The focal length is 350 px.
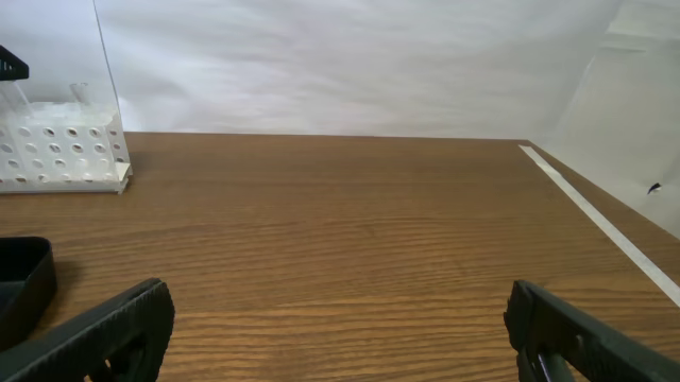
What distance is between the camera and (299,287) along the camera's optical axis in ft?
1.088

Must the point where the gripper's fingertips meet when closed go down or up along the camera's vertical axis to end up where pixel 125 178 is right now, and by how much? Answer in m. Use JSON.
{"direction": "up", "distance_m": 0.050}

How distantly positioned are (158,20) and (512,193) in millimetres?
584

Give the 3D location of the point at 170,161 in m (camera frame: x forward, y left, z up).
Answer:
(0.505, 0.245, 0.048)

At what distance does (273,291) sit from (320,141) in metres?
0.354

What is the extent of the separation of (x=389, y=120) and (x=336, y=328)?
0.447 meters

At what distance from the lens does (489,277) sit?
0.369 metres

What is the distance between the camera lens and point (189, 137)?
579 mm

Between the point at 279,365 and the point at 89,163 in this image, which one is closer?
the point at 279,365

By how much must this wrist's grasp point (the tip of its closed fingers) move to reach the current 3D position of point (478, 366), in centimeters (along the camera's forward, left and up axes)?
(18.0, -11.3, -10.9)

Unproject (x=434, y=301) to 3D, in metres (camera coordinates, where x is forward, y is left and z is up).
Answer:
(0.334, -0.092, -0.103)

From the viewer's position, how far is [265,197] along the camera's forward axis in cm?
45.4

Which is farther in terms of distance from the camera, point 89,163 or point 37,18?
point 37,18

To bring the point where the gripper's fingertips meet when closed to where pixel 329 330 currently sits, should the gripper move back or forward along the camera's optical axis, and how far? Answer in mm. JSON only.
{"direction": "forward", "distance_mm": 194}

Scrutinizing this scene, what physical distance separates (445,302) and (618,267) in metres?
0.240

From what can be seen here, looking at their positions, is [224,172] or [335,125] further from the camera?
[335,125]

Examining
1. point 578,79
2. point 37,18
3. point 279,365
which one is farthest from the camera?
point 578,79

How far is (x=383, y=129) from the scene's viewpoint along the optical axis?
0.661 m

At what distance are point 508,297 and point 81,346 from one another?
36.5 cm

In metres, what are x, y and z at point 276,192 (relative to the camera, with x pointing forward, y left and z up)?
(0.467, 0.083, 0.002)

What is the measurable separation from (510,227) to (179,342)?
402 millimetres

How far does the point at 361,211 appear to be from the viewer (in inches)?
17.68

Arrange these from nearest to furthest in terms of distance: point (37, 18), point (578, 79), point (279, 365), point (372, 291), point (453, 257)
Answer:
point (279, 365) → point (372, 291) → point (453, 257) → point (37, 18) → point (578, 79)

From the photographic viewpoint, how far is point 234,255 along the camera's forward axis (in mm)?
359

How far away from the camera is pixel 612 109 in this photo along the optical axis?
628 millimetres

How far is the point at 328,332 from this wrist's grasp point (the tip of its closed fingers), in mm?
211

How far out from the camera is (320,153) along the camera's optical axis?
1.909 ft
